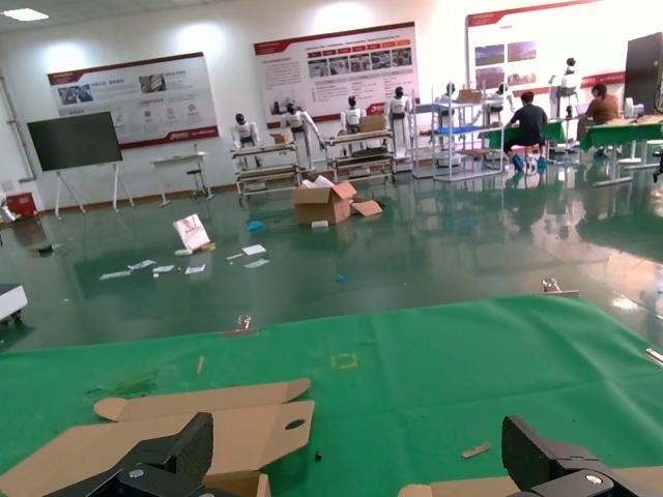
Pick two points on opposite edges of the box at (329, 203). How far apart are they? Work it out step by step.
Actual size: about 59.2 cm
Edges: (295, 207), (349, 201)
Apparent size = sqrt((349 - 295)^2 + (207 - 201)^2) = 54 px
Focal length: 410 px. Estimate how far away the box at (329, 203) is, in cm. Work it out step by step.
Depth = focal length * actual size / apparent size = 410 * 59.2 / 54 = 449.5 cm
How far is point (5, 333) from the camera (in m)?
2.78
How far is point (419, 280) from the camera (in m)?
3.01
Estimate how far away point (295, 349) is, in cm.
67.8
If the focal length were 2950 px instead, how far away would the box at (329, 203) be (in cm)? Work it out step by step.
Depth = focal length * actual size / apparent size = 2950 * 59.2 / 54 = 3234.1 cm
